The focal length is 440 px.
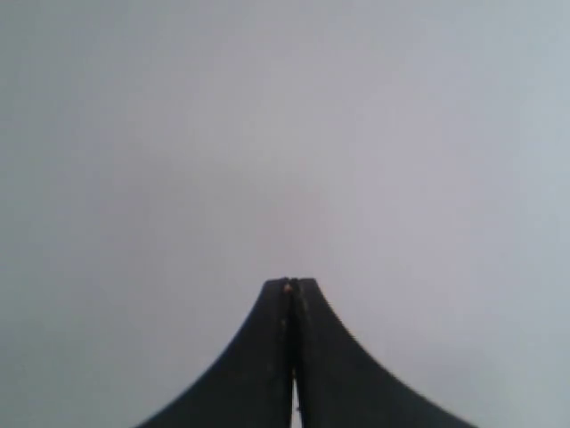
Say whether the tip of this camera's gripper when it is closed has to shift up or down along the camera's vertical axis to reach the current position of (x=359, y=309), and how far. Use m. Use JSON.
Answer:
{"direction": "down", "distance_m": 0.057}

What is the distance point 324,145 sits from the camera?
13.18 inches

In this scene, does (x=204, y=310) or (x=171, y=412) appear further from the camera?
(x=204, y=310)

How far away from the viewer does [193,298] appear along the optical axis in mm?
323

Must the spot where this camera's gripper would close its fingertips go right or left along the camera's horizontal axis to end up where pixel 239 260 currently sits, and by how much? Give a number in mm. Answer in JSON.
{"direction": "left", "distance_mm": 35}

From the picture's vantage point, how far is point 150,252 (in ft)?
1.054

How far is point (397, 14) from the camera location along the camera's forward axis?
1.128 feet

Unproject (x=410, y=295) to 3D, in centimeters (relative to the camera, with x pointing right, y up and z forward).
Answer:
(9.8, -7.8, 34.1)

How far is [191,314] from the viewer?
12.72 inches

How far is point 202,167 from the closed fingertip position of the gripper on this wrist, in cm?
22.2

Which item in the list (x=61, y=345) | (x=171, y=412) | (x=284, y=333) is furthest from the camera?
(x=61, y=345)

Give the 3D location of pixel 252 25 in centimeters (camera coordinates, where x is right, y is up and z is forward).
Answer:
(-2.3, 12.7, 33.3)

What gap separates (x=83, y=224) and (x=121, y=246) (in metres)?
0.031

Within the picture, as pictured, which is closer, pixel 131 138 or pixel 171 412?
pixel 171 412

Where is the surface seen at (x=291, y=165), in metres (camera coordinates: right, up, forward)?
(0.006, 0.022, 0.332)

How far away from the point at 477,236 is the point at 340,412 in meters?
0.319

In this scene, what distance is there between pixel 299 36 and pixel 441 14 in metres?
0.114

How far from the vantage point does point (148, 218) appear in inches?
12.67

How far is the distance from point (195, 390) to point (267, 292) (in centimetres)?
3.9

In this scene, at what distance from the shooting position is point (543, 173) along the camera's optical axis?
13.80 inches

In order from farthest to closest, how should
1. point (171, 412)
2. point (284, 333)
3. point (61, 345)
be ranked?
point (61, 345) > point (284, 333) > point (171, 412)

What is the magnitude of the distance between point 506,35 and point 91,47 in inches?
12.52

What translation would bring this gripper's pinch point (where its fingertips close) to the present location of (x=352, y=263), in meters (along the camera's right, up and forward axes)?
(0.051, -0.021, 0.216)

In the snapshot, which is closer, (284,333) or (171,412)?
(171,412)

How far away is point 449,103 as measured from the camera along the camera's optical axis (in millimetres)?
345

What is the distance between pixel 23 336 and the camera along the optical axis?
12.39 inches

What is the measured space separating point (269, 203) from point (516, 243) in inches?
7.77
